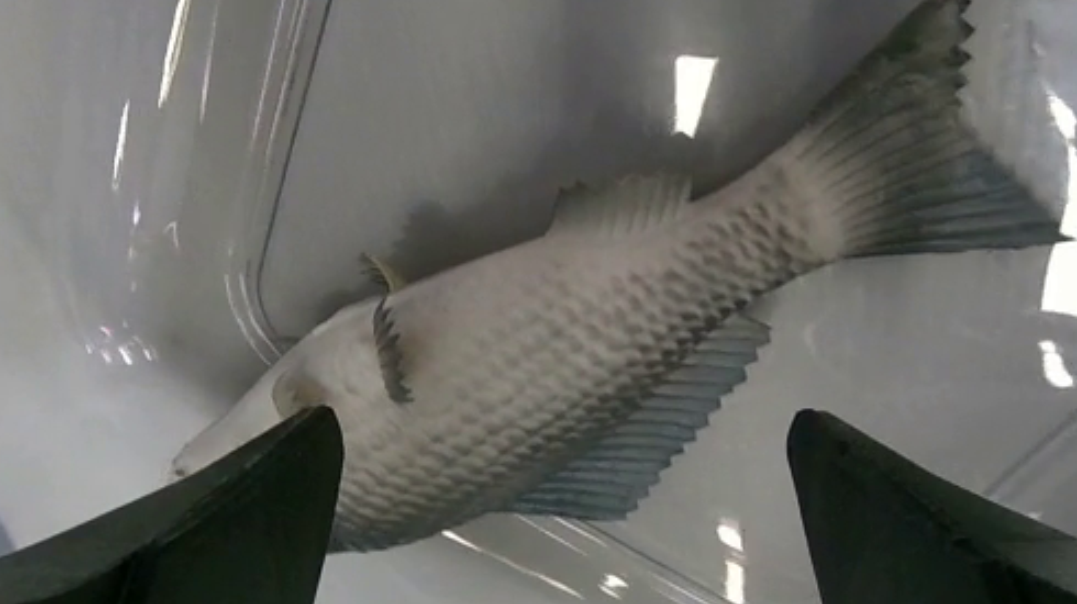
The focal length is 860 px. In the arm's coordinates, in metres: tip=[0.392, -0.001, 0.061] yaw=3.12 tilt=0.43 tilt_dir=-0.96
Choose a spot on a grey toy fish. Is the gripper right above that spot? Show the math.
Grey toy fish: at (533, 381)
Going straight down, the gripper lands at: (604, 360)
Error right in the picture ≈ -0.013 m
Error up in the picture ≈ -0.004 m
Picture right, in the arm's axes = (cos(yaw), sin(yaw)) = (cos(3.12), sin(3.12)) = (-1.000, 0.022)
Picture up, in the arm's axes = (-sin(yaw), cos(yaw)) = (-0.022, -1.000)
Move = error right × picture right + error up × picture up = -0.013 × (-1.000, 0.022) + (-0.004) × (-0.022, -1.000) = (0.013, 0.004) m
New position = tip + move = (0.392, -0.001) + (0.013, 0.004) = (0.405, 0.003) m
Distance to move = √(0.013² + 0.004²) = 0.014 m
Lined up (within 0.02 m)? 0.014 < 0.02, so yes
